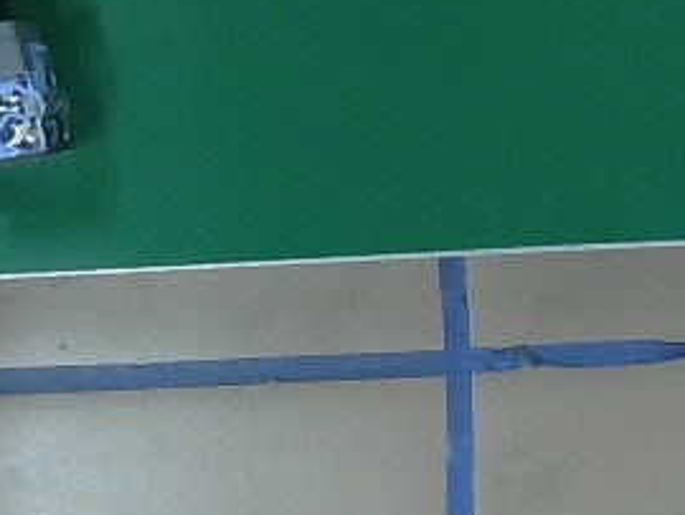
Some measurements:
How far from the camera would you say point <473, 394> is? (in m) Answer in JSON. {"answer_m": 0.45}
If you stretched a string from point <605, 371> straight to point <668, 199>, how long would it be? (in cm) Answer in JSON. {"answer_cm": 10}
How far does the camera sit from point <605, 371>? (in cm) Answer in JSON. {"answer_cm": 45}
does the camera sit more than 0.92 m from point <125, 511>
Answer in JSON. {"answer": false}
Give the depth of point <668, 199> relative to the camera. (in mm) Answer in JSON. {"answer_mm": 365}
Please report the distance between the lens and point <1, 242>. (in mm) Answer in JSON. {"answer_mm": 380}
